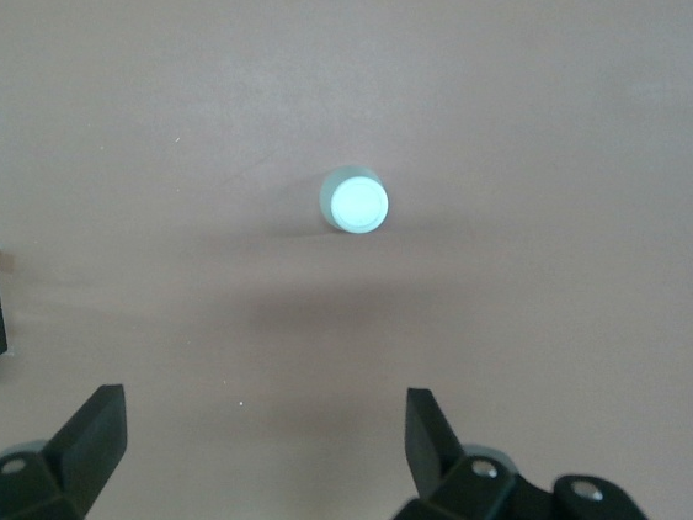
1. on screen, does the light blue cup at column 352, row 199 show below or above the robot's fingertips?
Above
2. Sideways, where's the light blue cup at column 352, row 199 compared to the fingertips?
Right: 6.3 centimetres
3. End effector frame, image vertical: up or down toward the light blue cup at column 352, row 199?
Up
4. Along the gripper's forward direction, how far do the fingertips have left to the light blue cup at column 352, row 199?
Approximately 30.9 centimetres
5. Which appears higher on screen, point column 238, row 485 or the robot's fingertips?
The robot's fingertips
